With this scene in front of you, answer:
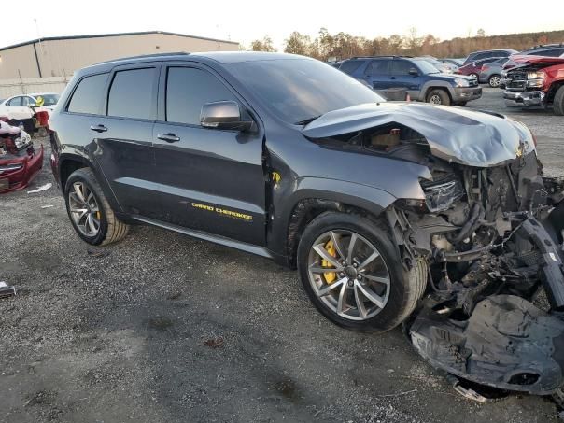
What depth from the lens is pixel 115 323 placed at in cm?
369

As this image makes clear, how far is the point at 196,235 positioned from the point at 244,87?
1.37 meters

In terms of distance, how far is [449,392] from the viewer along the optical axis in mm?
2689

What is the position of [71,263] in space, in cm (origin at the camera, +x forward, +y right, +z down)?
(491, -216, 54)

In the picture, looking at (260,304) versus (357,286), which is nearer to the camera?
(357,286)

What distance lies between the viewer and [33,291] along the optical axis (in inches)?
171

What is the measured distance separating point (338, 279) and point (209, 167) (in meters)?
1.37

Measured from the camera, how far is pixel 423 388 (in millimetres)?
2742

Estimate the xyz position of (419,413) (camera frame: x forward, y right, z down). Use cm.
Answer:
(256, 74, 108)

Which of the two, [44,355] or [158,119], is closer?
[44,355]

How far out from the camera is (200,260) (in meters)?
4.72

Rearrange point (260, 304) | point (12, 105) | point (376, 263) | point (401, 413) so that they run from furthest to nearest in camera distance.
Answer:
1. point (12, 105)
2. point (260, 304)
3. point (376, 263)
4. point (401, 413)

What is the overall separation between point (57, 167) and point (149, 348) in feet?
9.99

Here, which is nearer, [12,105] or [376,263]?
[376,263]

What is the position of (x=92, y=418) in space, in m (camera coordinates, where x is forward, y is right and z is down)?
(2.68, -1.06, 1.16)

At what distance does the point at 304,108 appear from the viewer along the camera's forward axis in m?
3.73

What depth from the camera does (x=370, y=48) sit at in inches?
1790

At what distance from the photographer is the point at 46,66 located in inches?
1938

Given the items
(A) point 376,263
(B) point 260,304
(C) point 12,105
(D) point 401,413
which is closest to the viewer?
(D) point 401,413

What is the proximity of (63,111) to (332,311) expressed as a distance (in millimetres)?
3828

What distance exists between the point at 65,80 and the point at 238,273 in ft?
113

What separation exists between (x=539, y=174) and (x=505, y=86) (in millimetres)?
11642

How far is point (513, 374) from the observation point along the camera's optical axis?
2512mm
